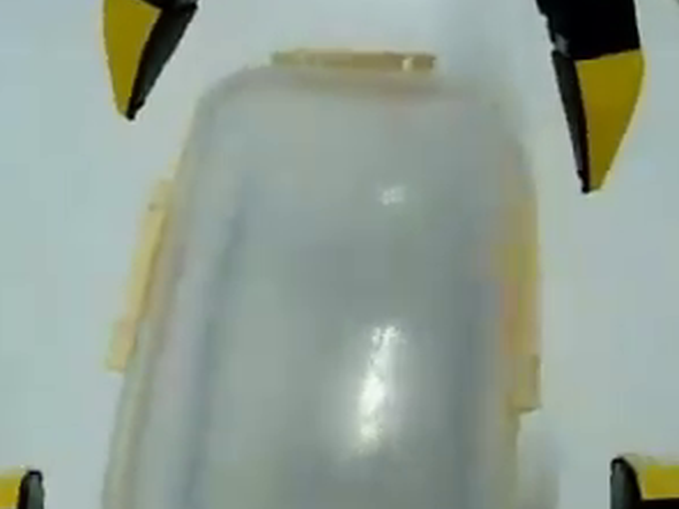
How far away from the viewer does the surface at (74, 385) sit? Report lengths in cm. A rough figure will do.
20 centimeters
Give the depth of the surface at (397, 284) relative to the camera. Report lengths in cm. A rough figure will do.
21 centimeters
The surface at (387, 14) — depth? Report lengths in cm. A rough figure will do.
29 centimeters
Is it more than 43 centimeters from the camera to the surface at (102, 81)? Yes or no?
no
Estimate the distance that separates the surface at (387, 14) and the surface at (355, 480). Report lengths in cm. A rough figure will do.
27 centimeters
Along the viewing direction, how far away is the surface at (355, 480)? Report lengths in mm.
173 millimeters
